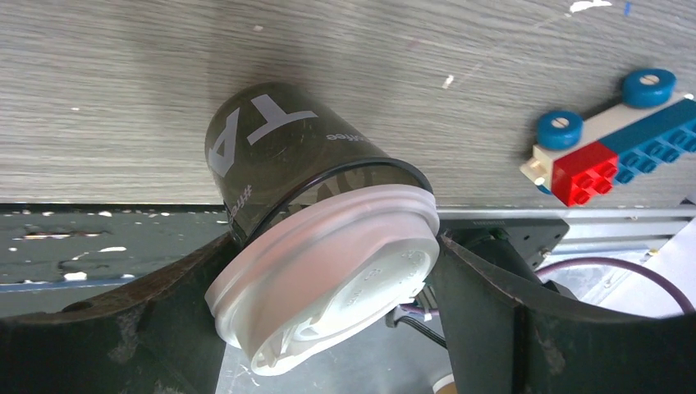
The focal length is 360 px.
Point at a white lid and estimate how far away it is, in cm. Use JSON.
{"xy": [329, 270], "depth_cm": 9.5}
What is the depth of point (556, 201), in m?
0.322
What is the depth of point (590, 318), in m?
0.062
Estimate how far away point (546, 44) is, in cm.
21.1
